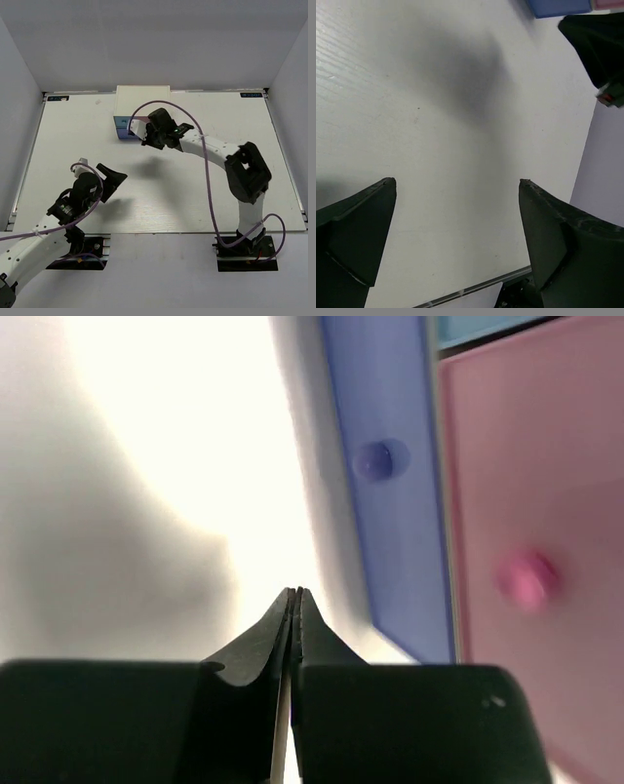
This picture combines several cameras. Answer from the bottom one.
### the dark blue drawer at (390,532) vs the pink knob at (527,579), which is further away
dark blue drawer

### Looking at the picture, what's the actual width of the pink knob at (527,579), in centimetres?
1.6

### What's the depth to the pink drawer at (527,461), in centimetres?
11.4

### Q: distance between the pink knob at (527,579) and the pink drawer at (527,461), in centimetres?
3.8

